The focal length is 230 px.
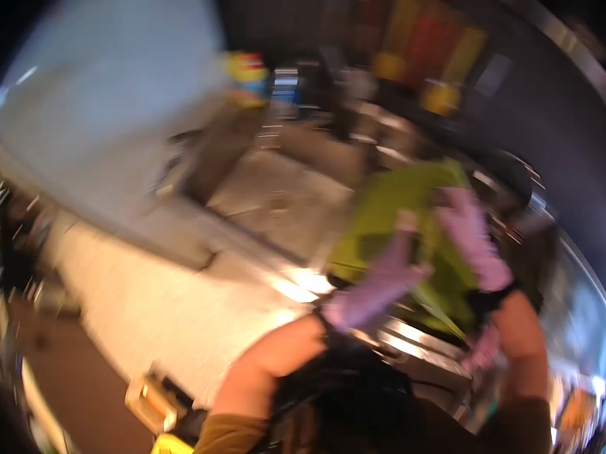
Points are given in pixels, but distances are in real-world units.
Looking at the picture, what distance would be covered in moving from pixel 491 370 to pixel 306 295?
0.624 m

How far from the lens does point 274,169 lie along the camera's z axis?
3.057 ft

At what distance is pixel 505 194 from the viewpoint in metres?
0.538

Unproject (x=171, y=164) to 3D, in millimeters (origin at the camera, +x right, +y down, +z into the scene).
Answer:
(-469, -221, 710)

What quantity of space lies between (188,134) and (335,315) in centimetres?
78.6

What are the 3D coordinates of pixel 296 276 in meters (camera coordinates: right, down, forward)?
(-0.016, 0.120, 0.561)

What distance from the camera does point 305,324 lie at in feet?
1.015

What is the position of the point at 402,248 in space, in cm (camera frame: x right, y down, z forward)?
(16.8, 3.7, 36.9)

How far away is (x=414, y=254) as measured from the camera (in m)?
0.373

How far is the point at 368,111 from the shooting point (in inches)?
23.65

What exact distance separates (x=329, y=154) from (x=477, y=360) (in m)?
0.827

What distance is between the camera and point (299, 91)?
651 millimetres

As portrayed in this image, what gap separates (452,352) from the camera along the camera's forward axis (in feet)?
1.546

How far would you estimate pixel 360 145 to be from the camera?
2.347ft

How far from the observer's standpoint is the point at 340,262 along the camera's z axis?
0.550m

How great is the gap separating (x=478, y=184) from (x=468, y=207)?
0.458m
